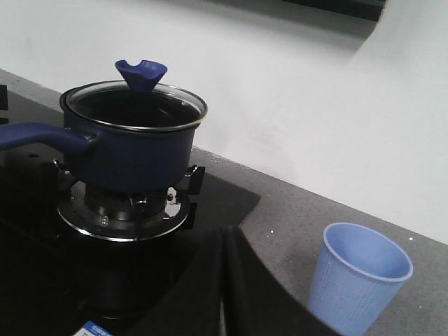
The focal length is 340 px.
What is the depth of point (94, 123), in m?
0.36
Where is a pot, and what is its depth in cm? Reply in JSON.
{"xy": [134, 147], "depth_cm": 36.9}
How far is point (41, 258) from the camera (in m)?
0.37
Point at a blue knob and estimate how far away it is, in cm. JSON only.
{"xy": [141, 73], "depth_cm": 40.4}
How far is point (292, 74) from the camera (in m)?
0.58
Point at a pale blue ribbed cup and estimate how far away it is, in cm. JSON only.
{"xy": [357, 283], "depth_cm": 29.8}
